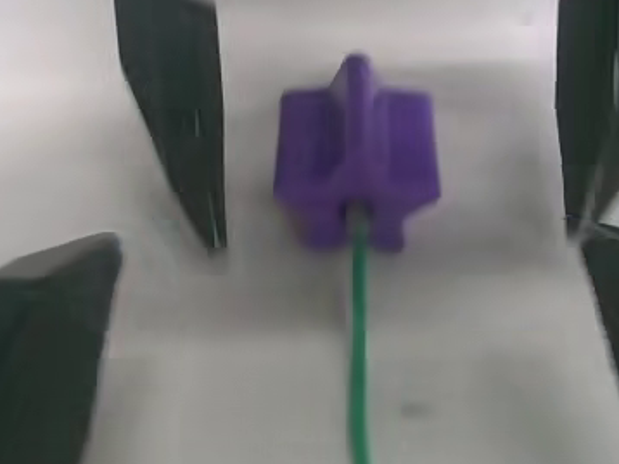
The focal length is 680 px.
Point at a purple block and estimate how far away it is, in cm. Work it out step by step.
Location: (357, 141)
Opposite edges: (279, 150), (435, 153)
Apparent span = √((435 - 279)² + (153 - 150)²) = 156 px
True span ≈ 3.1 cm
Distance from the camera = focal length × true span / apparent span = 680 × 3.1 / 156 = 13.5 cm
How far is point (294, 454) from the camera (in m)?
0.118
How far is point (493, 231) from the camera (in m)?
0.150
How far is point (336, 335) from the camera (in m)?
0.134
